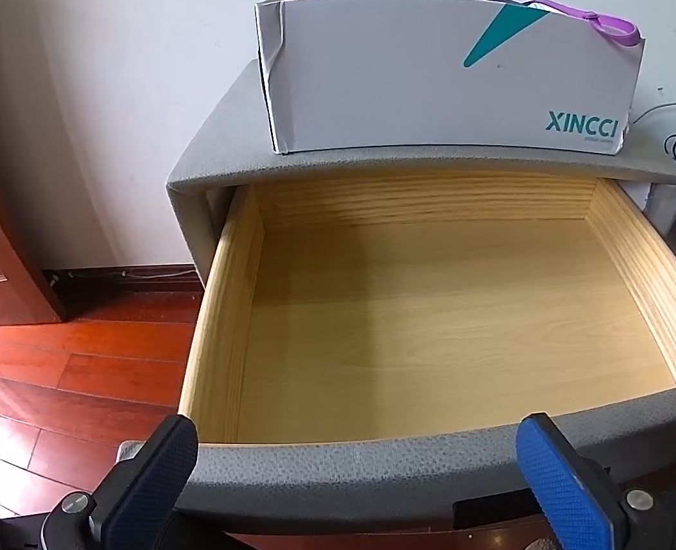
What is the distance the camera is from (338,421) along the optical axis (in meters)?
0.288

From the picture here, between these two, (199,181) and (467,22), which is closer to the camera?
(467,22)

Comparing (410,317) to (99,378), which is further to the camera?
(99,378)

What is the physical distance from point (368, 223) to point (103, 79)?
63.0cm

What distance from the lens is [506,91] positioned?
0.820ft

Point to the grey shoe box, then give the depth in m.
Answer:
[444,74], 0.244 m

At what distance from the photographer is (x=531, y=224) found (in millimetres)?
423

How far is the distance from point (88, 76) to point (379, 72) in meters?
0.698

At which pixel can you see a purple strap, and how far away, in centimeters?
(605, 23), 19.6 centimeters

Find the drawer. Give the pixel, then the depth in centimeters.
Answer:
(425, 319), 34.9 centimeters

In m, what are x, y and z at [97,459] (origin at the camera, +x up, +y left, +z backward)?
(-0.375, 0.517, -0.656)

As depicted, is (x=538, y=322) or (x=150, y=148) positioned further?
(x=150, y=148)

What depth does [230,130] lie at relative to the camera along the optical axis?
32.9 cm

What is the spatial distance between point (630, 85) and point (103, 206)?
98.4cm

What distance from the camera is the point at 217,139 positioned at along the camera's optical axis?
0.318 m

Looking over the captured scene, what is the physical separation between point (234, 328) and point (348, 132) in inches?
6.94

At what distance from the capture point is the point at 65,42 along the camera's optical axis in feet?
1.815

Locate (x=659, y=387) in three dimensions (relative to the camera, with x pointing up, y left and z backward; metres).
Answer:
(-0.097, -0.295, -0.263)

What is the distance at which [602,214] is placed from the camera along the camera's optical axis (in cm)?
38.6

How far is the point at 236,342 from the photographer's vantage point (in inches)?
12.37
